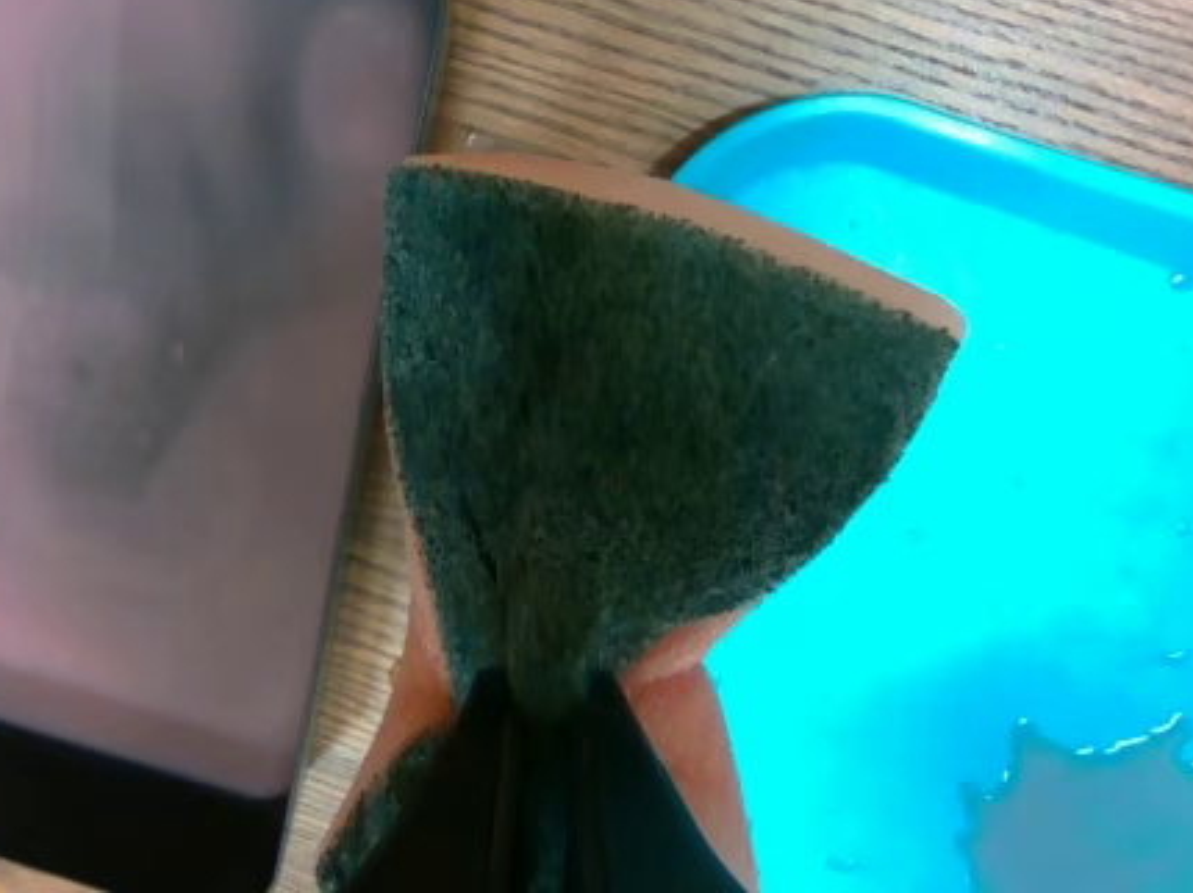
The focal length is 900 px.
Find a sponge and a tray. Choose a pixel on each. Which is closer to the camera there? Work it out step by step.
Sponge: pixel (664, 370), depth ≈ 8.9 cm
Tray: pixel (1127, 561), depth ≈ 23.0 cm
Compare the depths: 8.9 < 23.0
Closer to the camera: sponge
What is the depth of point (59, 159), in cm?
24.0
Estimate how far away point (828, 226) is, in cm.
21.8
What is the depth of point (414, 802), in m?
0.065
